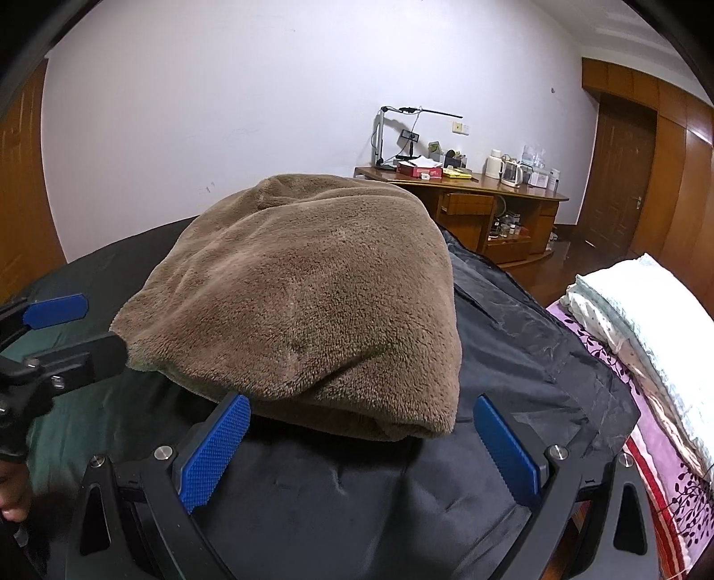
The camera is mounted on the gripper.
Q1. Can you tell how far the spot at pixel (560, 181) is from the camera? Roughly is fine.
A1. 2.4 meters.

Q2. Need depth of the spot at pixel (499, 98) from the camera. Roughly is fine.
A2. 1.6 meters.

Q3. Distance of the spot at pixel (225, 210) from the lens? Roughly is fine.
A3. 0.3 meters.

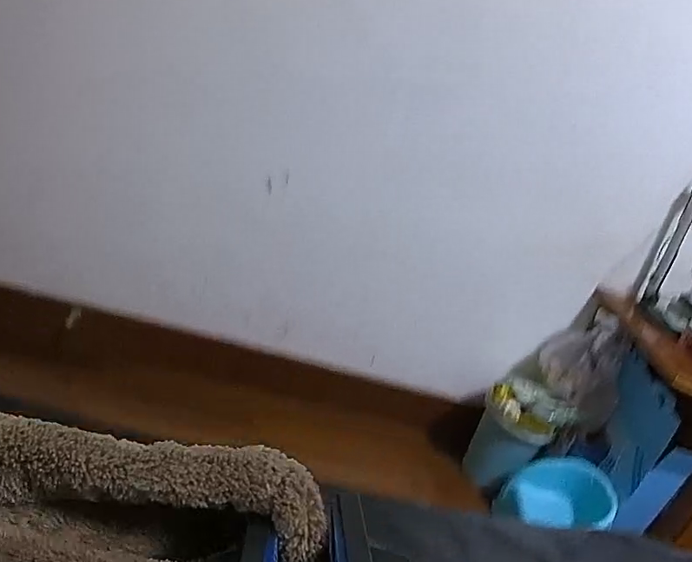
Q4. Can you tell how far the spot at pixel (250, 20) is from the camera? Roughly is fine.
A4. 1.2 meters.

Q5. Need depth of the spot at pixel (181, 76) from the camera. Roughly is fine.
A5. 1.2 meters.

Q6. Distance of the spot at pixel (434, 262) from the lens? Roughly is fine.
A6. 1.5 meters.

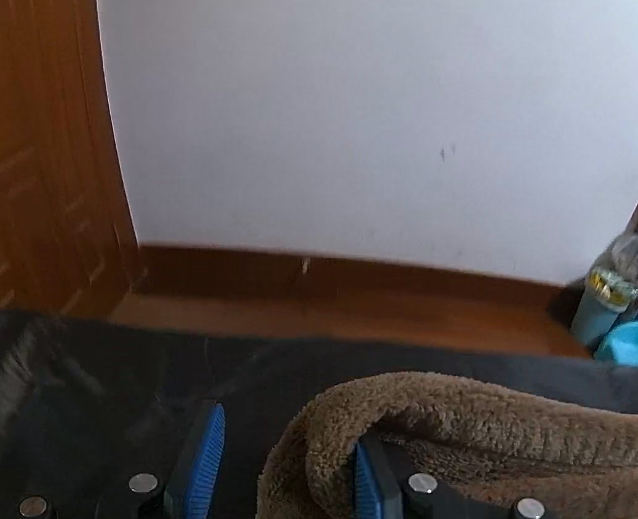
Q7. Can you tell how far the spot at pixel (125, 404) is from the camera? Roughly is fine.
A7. 0.2 meters.

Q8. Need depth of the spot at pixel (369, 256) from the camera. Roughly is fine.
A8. 1.6 meters.

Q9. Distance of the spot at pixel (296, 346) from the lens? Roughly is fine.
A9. 0.3 meters.

